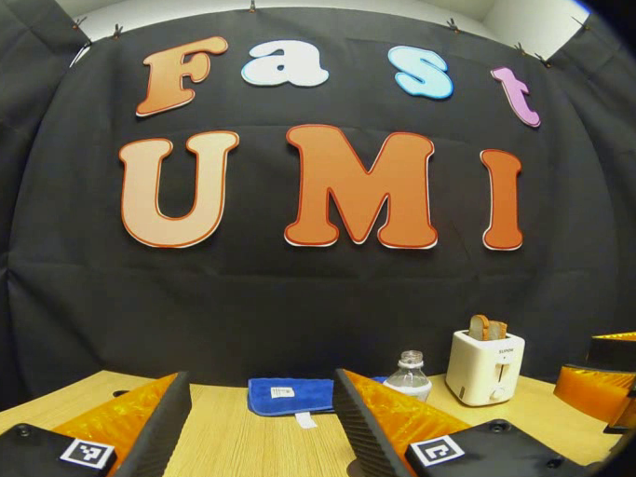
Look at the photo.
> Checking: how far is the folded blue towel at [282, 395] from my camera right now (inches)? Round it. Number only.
22
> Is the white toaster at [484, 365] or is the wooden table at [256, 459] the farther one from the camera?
white toaster
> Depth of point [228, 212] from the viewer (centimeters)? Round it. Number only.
66
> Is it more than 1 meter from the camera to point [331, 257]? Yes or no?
no
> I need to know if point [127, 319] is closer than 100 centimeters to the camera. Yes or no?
yes
